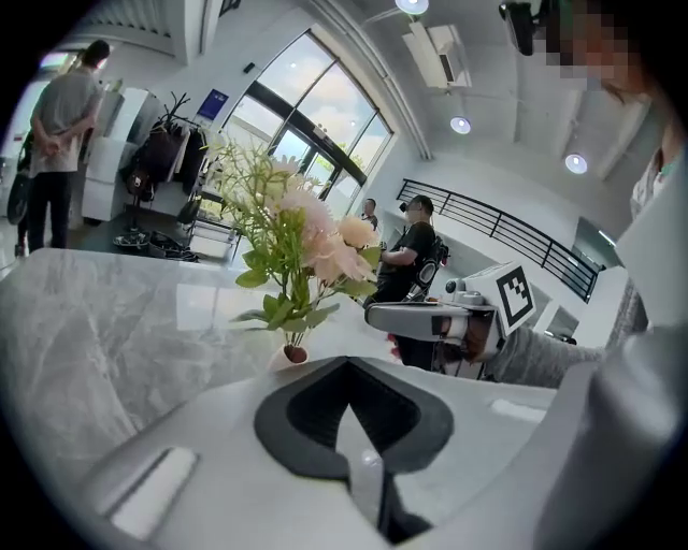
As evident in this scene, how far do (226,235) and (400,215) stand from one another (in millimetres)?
4480

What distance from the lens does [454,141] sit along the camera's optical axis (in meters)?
3.65

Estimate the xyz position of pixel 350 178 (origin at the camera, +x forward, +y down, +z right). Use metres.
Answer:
(3.861, -2.579, 0.125)

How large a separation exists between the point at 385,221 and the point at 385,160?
6.295ft

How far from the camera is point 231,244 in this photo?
6.944 feet

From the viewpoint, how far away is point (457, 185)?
3.71 meters

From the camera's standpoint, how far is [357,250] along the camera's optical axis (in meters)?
0.16

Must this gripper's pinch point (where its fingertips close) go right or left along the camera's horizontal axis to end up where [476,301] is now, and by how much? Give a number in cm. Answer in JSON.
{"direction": "right", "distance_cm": 13.3}

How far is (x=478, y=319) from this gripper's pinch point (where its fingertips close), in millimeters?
132

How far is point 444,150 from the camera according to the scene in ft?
12.75

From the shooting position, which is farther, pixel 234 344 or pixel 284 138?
pixel 284 138

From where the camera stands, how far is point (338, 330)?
1.651 ft

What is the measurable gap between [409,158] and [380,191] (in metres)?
1.62

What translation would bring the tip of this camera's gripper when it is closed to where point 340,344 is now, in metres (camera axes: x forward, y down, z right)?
(0.333, 0.138, -0.025)

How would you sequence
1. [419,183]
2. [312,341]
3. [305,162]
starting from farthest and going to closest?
[419,183] → [305,162] → [312,341]

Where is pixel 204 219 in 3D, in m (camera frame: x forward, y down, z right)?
(1.690, -0.768, -1.873)

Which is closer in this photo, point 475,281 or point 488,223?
point 475,281

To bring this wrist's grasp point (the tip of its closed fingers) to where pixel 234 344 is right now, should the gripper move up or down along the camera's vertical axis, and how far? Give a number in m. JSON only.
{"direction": "down", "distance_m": 0.075}

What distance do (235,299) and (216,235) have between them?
7.803ft

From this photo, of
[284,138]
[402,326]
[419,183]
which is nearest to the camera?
[402,326]

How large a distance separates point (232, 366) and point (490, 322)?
36.4 cm

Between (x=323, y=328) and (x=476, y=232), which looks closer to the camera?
(x=323, y=328)

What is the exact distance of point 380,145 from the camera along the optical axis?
12.581ft

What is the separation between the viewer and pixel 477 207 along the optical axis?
3.40 meters

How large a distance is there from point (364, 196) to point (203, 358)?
462.1 cm

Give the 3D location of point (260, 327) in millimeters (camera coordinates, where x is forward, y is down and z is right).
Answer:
(344, 116, -198)

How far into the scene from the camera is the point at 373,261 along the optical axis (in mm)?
166
